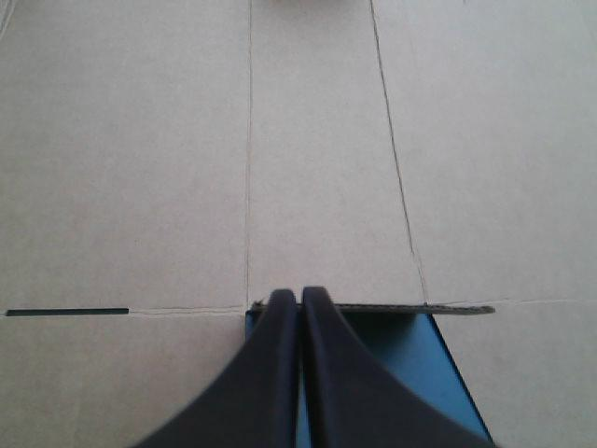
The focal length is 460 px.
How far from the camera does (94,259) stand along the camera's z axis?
0.245m

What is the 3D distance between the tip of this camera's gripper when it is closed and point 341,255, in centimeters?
14.5

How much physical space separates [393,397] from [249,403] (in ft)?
0.071

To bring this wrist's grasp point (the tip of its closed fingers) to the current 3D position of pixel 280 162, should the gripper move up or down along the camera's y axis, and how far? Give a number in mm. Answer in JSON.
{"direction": "up", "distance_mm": 56}

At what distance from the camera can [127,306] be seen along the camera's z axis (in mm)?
236

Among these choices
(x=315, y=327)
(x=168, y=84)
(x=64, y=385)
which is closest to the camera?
(x=315, y=327)

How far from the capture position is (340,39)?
347 mm

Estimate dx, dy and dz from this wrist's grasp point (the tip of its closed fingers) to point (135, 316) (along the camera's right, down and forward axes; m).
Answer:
(-0.082, 0.027, 0.114)

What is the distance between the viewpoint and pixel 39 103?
0.283 meters

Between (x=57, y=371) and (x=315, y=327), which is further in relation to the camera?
(x=57, y=371)

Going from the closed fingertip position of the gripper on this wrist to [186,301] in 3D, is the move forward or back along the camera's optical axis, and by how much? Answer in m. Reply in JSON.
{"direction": "forward", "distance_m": 0.119}

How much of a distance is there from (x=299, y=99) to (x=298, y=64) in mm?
31

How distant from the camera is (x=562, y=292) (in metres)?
0.276

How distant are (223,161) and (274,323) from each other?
0.197m

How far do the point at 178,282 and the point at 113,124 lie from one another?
109 millimetres

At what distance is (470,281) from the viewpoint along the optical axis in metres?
0.274

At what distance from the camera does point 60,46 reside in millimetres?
303

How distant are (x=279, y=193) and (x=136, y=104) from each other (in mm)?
108

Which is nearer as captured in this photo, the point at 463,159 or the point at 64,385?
the point at 64,385

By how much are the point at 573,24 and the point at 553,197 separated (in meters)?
0.178

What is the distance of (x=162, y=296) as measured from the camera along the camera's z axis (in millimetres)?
239

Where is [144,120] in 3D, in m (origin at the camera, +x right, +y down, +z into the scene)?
(-0.093, -0.050, 0.287)

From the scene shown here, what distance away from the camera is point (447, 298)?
0.267m

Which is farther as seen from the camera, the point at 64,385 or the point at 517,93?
the point at 517,93

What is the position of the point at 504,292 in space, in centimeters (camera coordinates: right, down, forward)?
(12.2, 5.4, 27.2)

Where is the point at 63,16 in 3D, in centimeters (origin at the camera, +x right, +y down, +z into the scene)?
(-15.6, -12.5, 31.4)

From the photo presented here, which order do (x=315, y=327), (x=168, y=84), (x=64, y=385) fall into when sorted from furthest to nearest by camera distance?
(x=168, y=84) → (x=64, y=385) → (x=315, y=327)
